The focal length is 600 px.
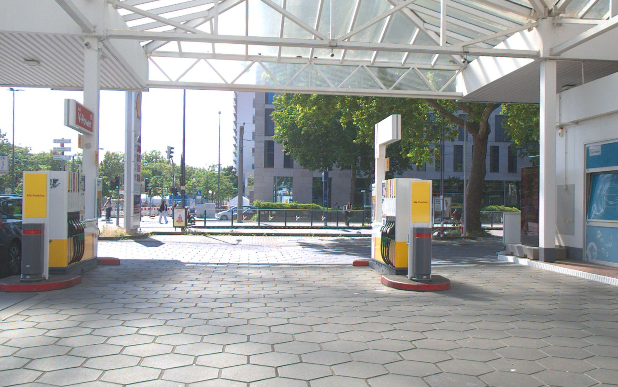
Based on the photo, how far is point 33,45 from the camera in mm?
14304

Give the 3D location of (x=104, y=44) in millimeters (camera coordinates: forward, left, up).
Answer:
(14096, 4760, 3291)

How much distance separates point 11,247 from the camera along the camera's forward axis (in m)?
11.6

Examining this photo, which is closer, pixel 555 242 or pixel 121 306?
pixel 121 306

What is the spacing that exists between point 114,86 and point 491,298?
555 inches

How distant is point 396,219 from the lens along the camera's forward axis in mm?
11948

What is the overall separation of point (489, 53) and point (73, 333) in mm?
11605

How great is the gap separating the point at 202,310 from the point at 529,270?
27.7 ft

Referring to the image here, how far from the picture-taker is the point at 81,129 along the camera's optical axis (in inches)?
493

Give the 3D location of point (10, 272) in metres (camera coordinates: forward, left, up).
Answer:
(11.65, 5.70, -1.44)

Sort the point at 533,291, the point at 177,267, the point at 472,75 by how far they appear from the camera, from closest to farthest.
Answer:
the point at 533,291 < the point at 177,267 < the point at 472,75

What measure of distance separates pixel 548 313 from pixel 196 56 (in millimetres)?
14308

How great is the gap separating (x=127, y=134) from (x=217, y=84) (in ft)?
25.0

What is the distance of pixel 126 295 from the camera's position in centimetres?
963

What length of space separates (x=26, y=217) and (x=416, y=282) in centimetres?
669

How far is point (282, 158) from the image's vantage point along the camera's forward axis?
77.4 metres

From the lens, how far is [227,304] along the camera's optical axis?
342 inches

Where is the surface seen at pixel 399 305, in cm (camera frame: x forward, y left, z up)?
(869, -133, -156)

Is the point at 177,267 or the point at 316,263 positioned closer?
the point at 177,267

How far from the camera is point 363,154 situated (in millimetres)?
63724

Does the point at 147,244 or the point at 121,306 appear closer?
the point at 121,306

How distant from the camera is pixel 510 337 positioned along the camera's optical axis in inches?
263

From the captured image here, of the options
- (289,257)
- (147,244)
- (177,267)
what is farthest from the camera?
(147,244)
